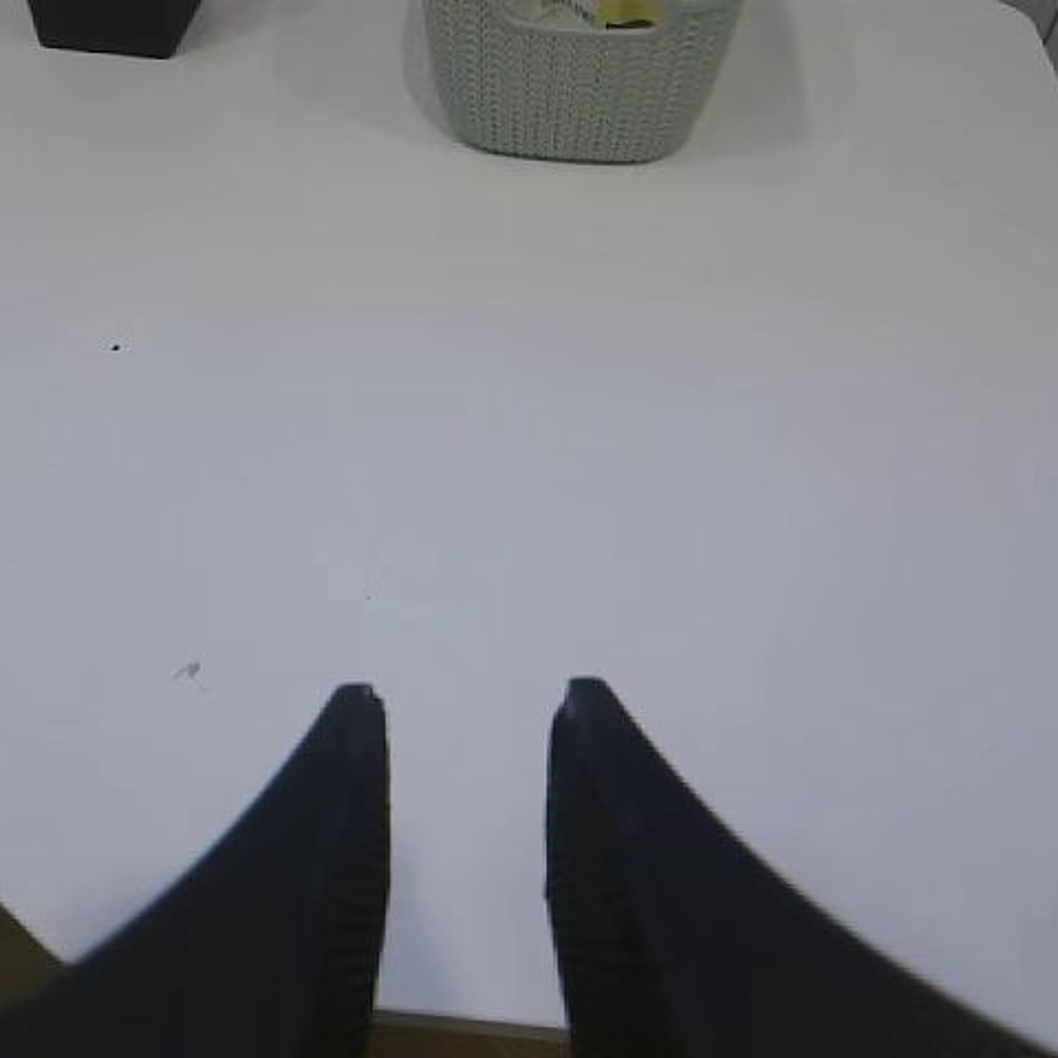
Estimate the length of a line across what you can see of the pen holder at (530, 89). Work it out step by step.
Actual size ≈ 13.1 cm
Edge pixels: (437, 81), (713, 81)
Size in the image = 713 - 437 = 276 px
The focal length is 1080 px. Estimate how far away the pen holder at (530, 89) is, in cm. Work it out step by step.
Distance = focal length × actual size / size in the image = 1080 × 13.1 / 276 = 51.3 cm
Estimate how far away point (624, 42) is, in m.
0.483
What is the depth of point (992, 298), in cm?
49.3
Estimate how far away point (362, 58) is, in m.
0.595
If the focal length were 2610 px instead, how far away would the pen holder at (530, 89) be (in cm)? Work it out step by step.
Distance = focal length × actual size / size in the image = 2610 × 13.1 / 276 = 123.9 cm
